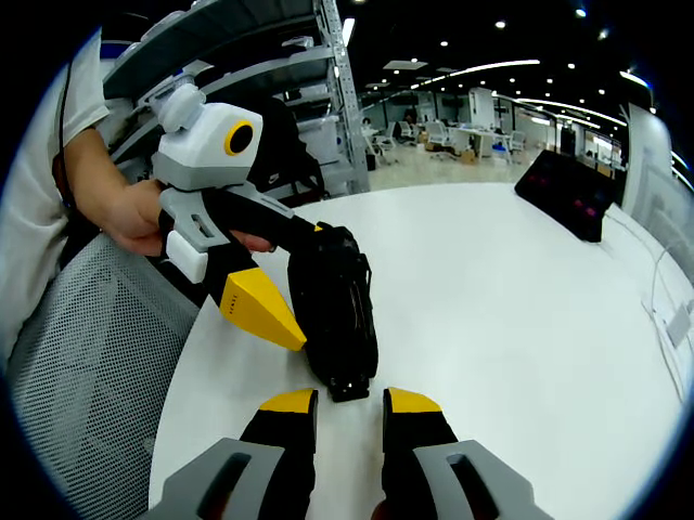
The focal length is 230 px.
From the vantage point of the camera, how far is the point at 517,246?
23.7 centimetres

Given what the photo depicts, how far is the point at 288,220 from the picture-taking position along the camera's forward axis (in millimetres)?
183

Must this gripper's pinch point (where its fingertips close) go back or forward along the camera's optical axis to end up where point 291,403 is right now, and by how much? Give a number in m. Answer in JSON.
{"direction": "back", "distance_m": 0.042}

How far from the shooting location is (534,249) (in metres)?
0.226

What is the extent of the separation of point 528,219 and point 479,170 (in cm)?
329.6

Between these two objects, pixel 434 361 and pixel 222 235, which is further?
pixel 434 361

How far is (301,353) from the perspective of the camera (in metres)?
0.171

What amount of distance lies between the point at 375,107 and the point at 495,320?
5851 millimetres

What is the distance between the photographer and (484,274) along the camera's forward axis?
20.9 cm

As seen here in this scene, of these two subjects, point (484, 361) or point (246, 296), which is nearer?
point (246, 296)

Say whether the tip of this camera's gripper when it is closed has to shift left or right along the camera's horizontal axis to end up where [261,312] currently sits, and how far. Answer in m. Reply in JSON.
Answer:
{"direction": "left", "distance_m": 0.046}

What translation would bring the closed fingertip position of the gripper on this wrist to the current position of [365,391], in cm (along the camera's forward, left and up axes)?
(0.8, -0.6, -1.2)

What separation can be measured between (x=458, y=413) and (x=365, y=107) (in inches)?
232.19

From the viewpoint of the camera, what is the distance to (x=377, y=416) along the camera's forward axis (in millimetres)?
124

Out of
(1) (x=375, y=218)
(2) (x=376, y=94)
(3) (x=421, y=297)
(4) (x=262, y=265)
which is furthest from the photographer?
(2) (x=376, y=94)

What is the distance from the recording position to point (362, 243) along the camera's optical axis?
28.7 centimetres

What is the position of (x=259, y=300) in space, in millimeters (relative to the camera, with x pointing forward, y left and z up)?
(100, 42, -12)

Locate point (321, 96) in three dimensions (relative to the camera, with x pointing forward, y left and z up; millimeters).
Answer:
(1475, 242, 1489)

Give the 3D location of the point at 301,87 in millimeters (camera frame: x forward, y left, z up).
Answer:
(965, 278, 1081)

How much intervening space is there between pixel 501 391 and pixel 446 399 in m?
0.041

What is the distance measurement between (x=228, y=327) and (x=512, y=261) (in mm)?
315

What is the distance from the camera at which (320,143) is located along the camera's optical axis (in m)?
0.932

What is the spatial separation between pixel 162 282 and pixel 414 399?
29.3 centimetres

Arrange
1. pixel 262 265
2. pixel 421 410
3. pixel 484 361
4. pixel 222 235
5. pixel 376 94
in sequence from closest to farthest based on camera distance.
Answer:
pixel 421 410 → pixel 222 235 → pixel 484 361 → pixel 262 265 → pixel 376 94

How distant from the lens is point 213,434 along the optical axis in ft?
0.378

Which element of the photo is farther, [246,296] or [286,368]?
[286,368]

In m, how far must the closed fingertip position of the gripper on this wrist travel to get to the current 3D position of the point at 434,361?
0.060
